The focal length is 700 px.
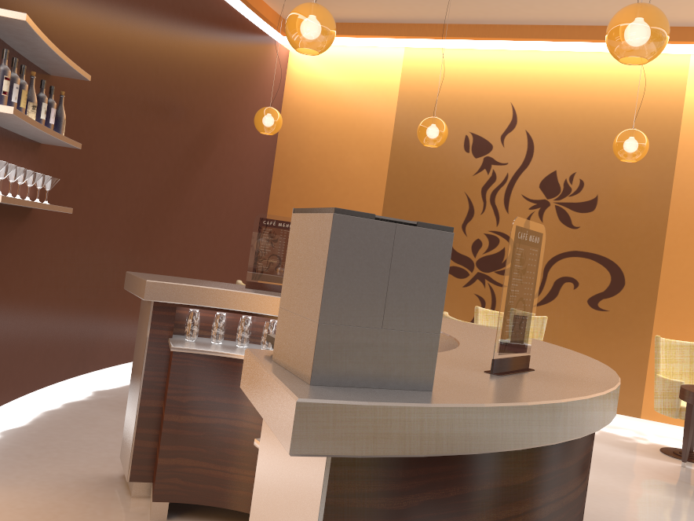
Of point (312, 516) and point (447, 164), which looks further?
point (447, 164)

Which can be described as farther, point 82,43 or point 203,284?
point 82,43

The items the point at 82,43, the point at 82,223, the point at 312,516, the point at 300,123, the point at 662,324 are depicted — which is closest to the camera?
the point at 312,516

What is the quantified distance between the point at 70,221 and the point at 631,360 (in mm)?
5510

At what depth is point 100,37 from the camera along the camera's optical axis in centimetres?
523

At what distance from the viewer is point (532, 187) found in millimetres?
7581

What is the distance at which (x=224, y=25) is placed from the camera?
732 cm

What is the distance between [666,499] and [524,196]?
375cm

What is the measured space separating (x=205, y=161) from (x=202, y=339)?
4.06 m

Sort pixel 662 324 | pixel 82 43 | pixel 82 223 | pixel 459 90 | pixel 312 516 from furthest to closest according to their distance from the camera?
pixel 459 90 → pixel 662 324 → pixel 82 223 → pixel 82 43 → pixel 312 516

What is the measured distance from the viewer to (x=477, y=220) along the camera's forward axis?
25.6 ft

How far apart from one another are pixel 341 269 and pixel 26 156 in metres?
3.67

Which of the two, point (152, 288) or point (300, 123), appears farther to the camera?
point (300, 123)

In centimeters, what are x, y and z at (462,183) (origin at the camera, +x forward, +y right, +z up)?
(788, 131, 87)

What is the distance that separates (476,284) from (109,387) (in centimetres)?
401

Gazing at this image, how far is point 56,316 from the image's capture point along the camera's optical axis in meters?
5.16

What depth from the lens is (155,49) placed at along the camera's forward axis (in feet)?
20.2

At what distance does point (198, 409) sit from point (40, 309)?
7.08 ft

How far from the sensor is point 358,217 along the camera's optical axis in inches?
52.7

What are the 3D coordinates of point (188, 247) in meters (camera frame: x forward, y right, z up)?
(7.23, -1.64, 0.14)

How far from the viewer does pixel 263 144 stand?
8.47m

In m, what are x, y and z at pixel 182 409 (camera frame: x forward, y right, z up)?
(3.30, -0.77, -0.70)

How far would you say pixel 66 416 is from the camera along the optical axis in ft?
15.8
